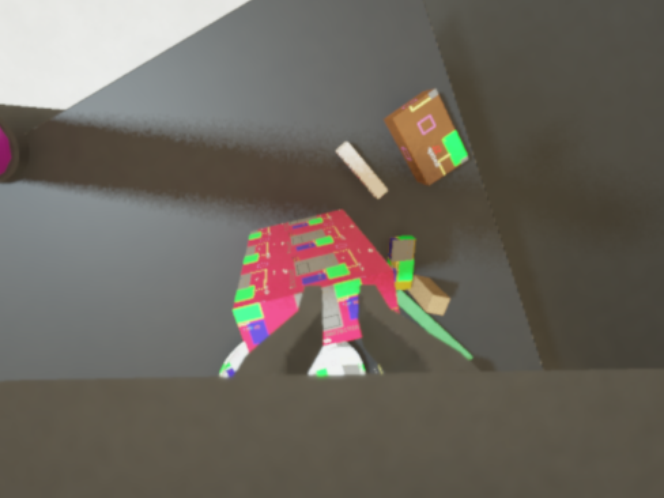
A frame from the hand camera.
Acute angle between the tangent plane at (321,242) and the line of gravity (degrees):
0
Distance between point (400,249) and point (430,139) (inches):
5.9
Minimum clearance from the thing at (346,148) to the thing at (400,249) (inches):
2.5
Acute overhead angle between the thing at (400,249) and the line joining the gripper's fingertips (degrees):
90
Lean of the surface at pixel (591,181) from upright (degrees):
0
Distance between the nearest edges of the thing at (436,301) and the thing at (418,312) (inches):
0.3
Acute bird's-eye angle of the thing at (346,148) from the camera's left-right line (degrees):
48
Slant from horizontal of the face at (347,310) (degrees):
0
